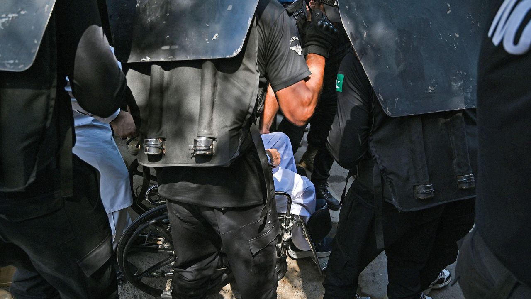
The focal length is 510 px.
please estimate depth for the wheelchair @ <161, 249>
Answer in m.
Around 2.259 metres.
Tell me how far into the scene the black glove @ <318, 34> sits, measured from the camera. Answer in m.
Roughly 1.703 metres from the viewpoint.
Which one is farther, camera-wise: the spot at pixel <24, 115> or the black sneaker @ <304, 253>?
The black sneaker @ <304, 253>, it's more distant.
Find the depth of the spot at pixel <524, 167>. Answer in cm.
That's 112.6 centimetres.
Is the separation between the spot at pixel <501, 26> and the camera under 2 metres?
Yep.
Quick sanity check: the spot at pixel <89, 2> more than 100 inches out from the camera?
Nope.
